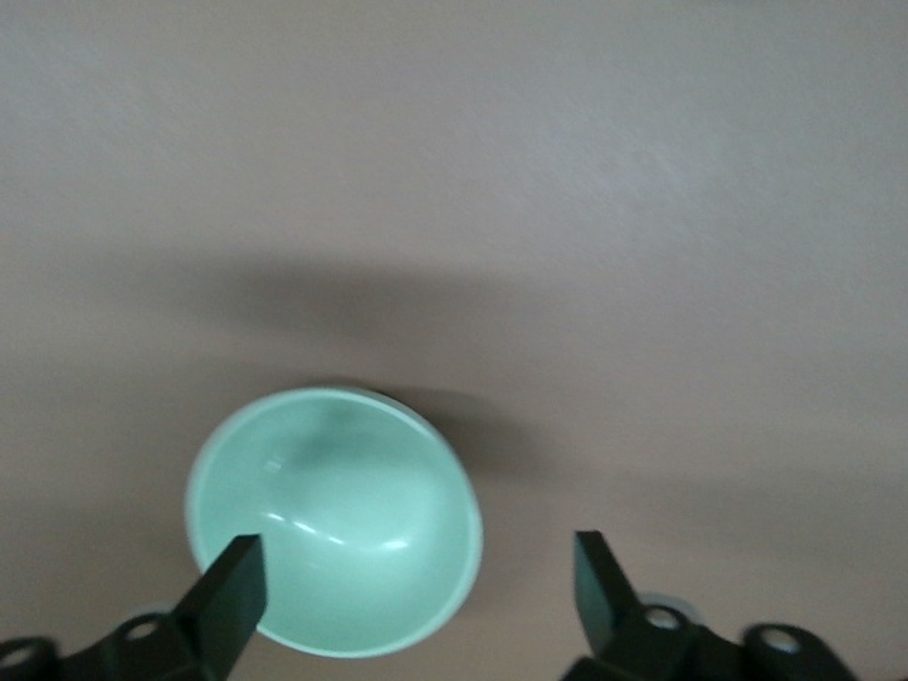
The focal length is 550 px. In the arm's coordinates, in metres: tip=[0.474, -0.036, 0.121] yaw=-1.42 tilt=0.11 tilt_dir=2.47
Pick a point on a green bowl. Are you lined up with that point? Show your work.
Green bowl: pixel (335, 539)
Where the gripper would land: (454, 410)
Error right in the image ≈ -0.065 m
Error up in the image ≈ -0.072 m
Image right, in the arm's axes = (cos(yaw), sin(yaw)) = (cos(-1.42), sin(-1.42)) = (0.150, -0.989)
Image up, in the arm's axes = (-sin(yaw), cos(yaw)) = (0.989, 0.150)
Move = error right × image right + error up × image up = -0.065 × (0.150, -0.989) + (-0.072) × (0.989, 0.150) = (-0.081, 0.053) m
New position = tip + move = (0.474, -0.036) + (-0.081, 0.053) = (0.393, 0.017) m
Length of the move = √((-0.081)² + 0.053²) = 0.097 m
Lined up (within 0.02 m)? 0.097 ≥ 0.02, so no
